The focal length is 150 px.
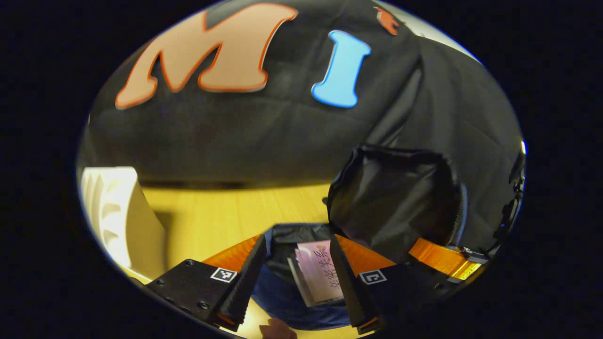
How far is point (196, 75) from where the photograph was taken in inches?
6.69

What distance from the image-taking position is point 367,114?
423mm

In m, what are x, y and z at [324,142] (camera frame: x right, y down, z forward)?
(0.070, -0.099, 0.439)

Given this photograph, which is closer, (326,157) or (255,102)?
(255,102)

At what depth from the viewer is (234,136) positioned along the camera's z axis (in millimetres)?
309

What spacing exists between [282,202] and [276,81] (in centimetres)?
41.3

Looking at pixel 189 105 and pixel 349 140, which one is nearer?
pixel 189 105

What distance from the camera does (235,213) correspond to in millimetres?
408

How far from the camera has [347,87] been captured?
0.333 m

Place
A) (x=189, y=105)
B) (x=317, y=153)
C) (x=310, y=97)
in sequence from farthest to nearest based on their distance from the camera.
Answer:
1. (x=317, y=153)
2. (x=310, y=97)
3. (x=189, y=105)

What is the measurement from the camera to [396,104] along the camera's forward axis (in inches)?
17.16

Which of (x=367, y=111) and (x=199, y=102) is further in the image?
(x=367, y=111)

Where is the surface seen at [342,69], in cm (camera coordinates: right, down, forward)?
(10.5, -29.4, 29.0)

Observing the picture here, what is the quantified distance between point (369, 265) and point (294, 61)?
0.381 metres

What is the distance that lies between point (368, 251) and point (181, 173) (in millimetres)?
417

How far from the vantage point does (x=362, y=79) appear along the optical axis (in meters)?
0.327

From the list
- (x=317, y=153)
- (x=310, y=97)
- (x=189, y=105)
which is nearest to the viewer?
(x=189, y=105)

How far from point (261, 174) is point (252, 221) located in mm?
158

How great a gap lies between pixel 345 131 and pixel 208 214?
0.510 meters

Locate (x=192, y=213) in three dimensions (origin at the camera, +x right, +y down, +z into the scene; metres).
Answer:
(-0.328, 0.144, 0.351)

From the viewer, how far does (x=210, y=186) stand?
0.462 metres

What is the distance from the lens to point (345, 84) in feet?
1.062

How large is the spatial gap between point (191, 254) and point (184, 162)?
0.859ft
